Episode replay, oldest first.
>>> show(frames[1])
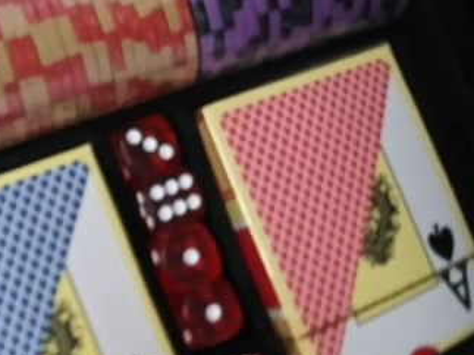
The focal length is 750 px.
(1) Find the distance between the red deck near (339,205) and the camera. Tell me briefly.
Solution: Close to 0.209 m.
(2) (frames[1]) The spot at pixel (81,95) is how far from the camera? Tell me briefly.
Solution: Somewhere near 0.181 m.
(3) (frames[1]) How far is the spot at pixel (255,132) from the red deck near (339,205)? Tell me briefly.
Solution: About 0.031 m apart.
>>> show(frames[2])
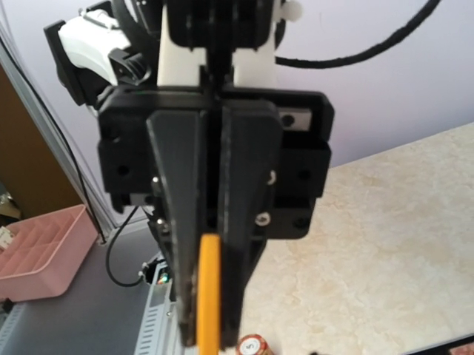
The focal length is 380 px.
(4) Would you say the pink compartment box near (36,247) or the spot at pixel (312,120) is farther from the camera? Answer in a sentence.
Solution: The pink compartment box near (36,247) is further away.
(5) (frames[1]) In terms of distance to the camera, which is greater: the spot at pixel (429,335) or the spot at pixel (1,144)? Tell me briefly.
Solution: Probably the spot at pixel (429,335).
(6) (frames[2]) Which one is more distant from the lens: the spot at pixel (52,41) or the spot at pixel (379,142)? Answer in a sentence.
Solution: The spot at pixel (379,142) is farther.
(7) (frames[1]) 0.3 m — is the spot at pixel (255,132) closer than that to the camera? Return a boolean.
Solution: true
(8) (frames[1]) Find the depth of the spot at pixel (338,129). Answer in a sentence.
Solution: Its depth is about 0.214 m.
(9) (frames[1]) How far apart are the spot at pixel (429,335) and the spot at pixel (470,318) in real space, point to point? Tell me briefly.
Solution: Straight line: 0.015 m.
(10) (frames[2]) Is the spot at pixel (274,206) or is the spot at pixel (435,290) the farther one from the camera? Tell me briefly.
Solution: The spot at pixel (435,290).
